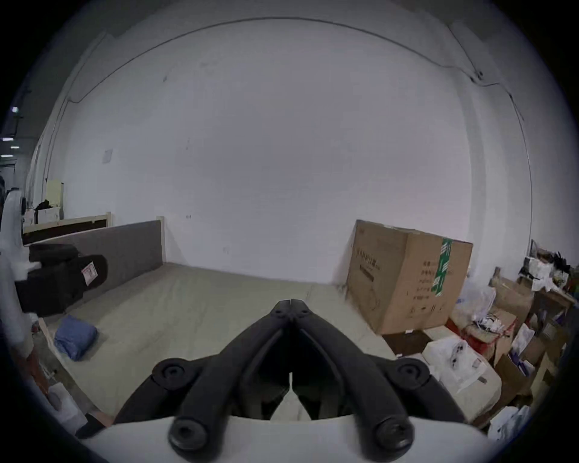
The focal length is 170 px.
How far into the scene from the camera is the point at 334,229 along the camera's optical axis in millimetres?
1197

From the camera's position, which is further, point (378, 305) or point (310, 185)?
point (310, 185)

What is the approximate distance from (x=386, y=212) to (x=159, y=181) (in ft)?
6.076

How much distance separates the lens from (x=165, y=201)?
3.831 ft

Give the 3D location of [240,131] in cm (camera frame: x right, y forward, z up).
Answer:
(-36.0, 108.8, 73.9)

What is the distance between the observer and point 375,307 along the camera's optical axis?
73.6cm

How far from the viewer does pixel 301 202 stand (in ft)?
3.834

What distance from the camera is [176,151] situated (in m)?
1.107

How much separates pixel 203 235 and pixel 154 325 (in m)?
0.797

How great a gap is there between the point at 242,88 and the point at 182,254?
144.8cm

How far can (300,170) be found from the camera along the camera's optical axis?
1.133 meters

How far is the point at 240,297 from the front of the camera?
0.916 metres

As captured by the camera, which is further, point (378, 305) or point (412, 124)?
point (412, 124)

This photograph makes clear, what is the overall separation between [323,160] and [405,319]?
108.8 centimetres

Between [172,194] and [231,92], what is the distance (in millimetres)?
962

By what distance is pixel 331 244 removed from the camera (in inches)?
47.77

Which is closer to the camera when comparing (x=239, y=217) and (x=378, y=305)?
(x=378, y=305)

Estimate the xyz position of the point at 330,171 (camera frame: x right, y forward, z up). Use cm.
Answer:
(28.8, 112.9, 42.3)

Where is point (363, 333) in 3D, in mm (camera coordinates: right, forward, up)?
(350, 671, -483)

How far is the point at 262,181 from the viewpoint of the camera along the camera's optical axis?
1148 millimetres

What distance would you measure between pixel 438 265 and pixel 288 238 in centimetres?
93.9
